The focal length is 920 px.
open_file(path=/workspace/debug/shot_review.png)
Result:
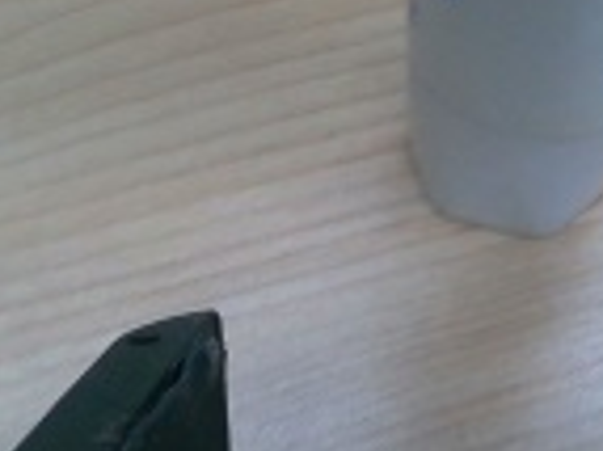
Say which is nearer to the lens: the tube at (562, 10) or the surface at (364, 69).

The tube at (562, 10) sits closer.

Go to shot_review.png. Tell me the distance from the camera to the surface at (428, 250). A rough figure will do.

It's roughly 15 centimeters from the lens.

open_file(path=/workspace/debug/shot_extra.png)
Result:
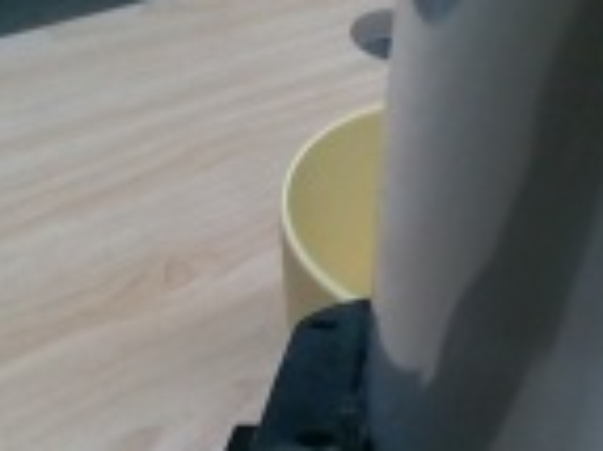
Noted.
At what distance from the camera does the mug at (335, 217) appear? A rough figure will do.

Close to 25 centimeters.

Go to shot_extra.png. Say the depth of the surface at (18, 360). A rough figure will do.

31 centimeters, roughly.

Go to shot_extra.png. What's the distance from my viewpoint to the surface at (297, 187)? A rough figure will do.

I'd say 23 centimeters.

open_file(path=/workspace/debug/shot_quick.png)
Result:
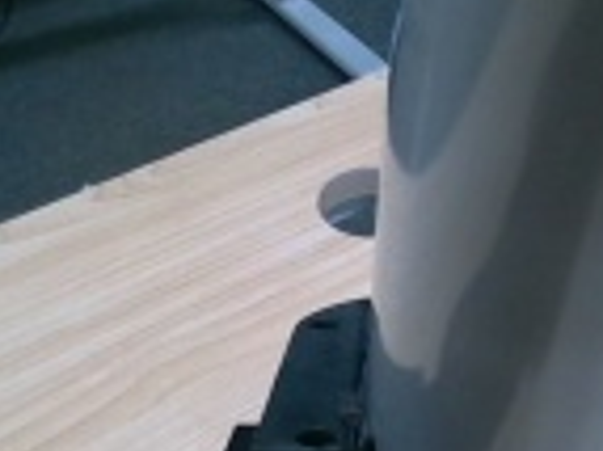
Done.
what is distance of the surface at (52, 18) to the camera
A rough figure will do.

About 186 centimeters from the camera.

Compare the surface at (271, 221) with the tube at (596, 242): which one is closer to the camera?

The tube at (596, 242), by the look of it.

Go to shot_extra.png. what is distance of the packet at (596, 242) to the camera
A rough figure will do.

Close to 6 centimeters.

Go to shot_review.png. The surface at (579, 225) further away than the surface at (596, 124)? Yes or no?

Yes

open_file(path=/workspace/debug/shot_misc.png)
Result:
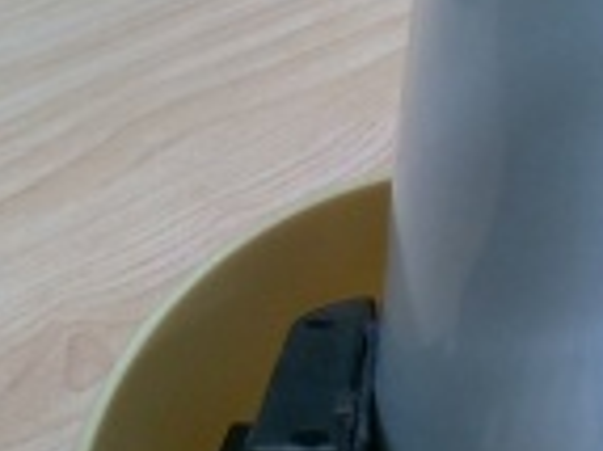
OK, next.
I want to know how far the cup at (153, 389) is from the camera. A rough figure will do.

It's about 8 centimeters away.

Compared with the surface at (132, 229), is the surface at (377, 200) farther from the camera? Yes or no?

No

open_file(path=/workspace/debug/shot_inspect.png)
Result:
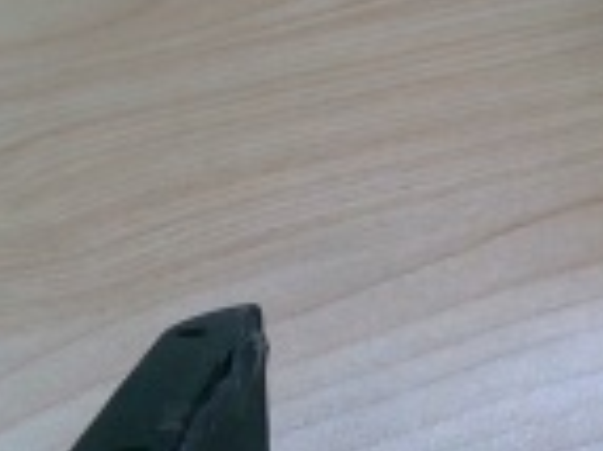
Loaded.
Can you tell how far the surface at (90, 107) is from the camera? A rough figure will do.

About 21 centimeters from the camera.

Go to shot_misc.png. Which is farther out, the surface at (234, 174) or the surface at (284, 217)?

Farther: the surface at (234, 174)

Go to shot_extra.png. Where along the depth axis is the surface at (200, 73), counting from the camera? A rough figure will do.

Close to 44 centimeters.

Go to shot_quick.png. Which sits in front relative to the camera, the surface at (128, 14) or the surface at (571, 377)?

Pretty sure it's the surface at (571, 377).

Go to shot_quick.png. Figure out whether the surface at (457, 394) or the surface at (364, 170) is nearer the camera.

The nearer one is the surface at (457, 394).

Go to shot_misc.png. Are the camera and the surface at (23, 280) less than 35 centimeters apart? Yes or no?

Yes

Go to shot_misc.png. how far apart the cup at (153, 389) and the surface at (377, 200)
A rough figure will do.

Roughly 3 centimeters in a straight line.

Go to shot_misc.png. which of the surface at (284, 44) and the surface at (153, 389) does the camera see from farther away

The surface at (284, 44) is the farther one.

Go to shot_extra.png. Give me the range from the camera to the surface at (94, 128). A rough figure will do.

I'd estimate 40 centimeters.

